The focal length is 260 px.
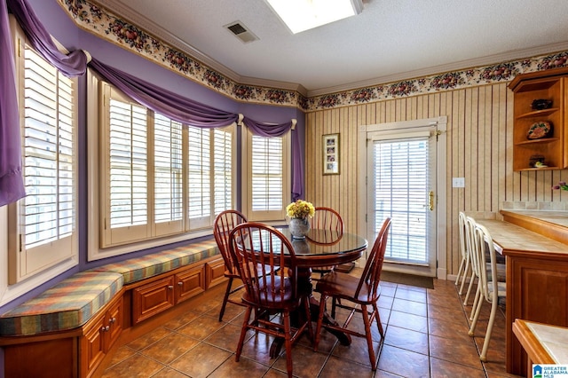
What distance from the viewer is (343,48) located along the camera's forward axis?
288 centimetres

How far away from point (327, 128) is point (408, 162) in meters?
1.30

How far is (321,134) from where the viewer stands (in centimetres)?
418

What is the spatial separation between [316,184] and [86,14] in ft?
10.7

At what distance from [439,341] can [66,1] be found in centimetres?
369

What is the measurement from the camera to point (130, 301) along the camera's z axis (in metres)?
2.04

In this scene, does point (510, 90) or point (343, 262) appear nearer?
point (343, 262)

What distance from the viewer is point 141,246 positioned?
244cm

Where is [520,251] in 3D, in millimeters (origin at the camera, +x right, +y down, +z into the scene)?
(1458, 386, 1620)

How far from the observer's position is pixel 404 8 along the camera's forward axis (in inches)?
88.1

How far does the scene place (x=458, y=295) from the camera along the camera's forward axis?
2869mm

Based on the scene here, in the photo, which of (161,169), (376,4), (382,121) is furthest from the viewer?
(382,121)

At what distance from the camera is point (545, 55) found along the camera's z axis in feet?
9.50

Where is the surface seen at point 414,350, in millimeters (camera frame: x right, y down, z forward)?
(951, 1170, 1909)

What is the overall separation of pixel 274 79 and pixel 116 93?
2111 mm

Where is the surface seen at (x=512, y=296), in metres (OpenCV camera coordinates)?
(1.44, 0.68, 1.66)

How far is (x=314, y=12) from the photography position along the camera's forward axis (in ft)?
7.32

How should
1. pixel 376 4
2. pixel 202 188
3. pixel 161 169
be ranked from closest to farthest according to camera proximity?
pixel 376 4
pixel 161 169
pixel 202 188

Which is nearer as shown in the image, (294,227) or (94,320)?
(94,320)

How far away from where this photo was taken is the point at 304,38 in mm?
2697

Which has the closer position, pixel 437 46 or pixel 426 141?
pixel 437 46

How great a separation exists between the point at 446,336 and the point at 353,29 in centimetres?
281

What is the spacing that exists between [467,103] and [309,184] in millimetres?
2330
